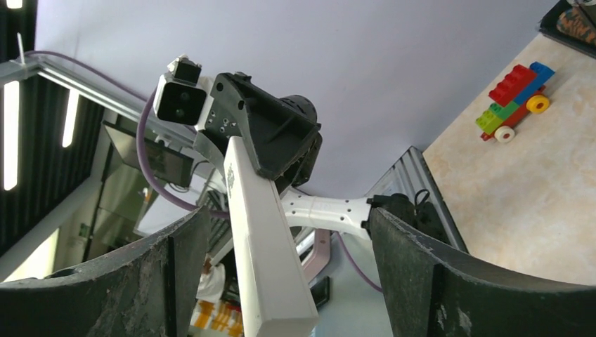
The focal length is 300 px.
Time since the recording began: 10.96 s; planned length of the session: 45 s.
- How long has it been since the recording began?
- 10.96 s
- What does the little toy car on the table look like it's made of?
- Plastic building blocks
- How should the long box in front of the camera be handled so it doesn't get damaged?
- Hold it gently by its long sides and avoid squeezing hard enough to crush it.
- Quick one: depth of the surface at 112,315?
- Approx. 6.5 cm.
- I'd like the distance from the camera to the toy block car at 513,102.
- Approx. 49.6 cm.
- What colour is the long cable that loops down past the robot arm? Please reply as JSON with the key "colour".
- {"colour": "purple"}
